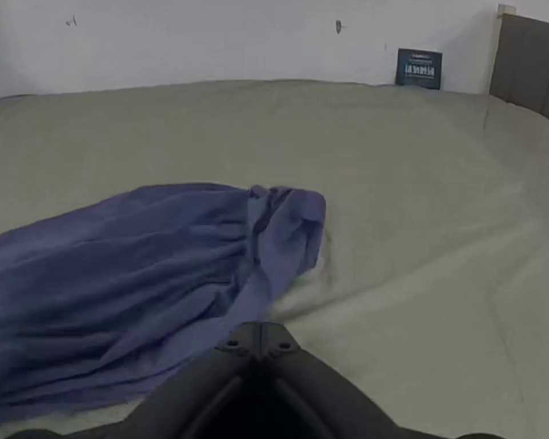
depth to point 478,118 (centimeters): 72
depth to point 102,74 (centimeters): 105
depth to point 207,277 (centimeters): 32
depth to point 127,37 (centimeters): 97
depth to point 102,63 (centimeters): 103
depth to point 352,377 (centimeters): 26
